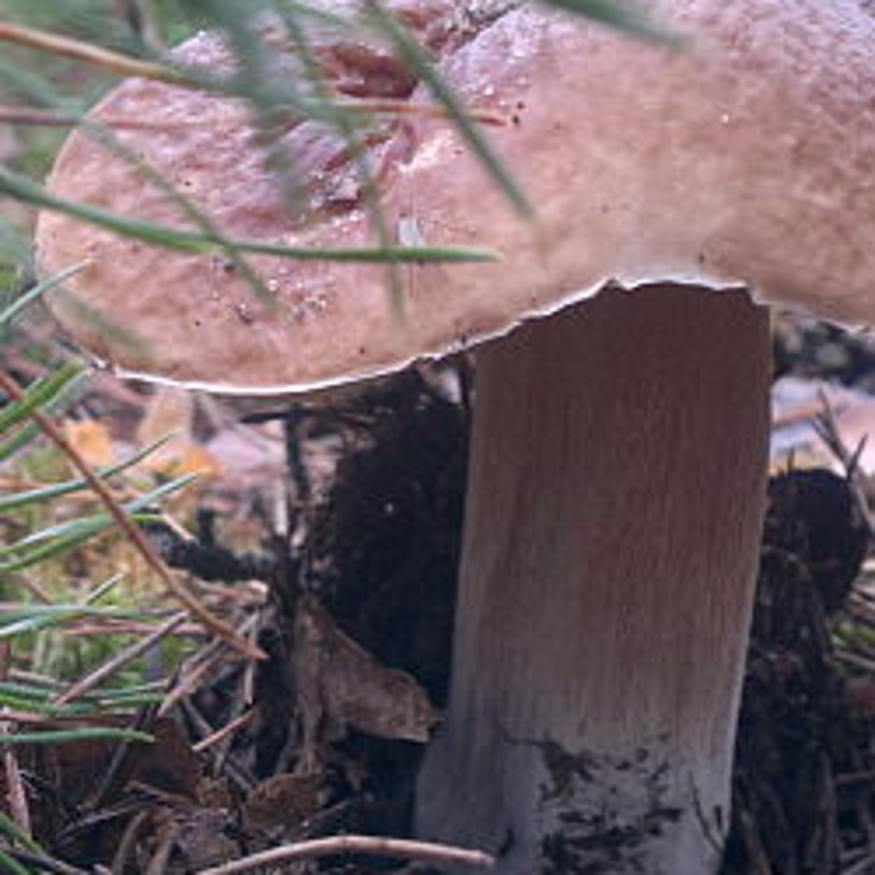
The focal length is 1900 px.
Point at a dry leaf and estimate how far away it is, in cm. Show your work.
Position in the image: (355, 684)
Edges: (295, 638), (428, 740)
Apparent size = √((428 - 295)² + (740 - 638)²) = 168 px
Actual size ≈ 2.2 cm
Distance = focal length · actual size / apparent size = 1900 · 2.2 / 168 = 24.9 cm
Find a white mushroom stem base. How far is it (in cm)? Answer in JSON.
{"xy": [600, 617], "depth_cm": 24.3}
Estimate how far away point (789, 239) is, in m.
0.19
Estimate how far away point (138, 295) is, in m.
0.20
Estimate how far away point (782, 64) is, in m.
0.20
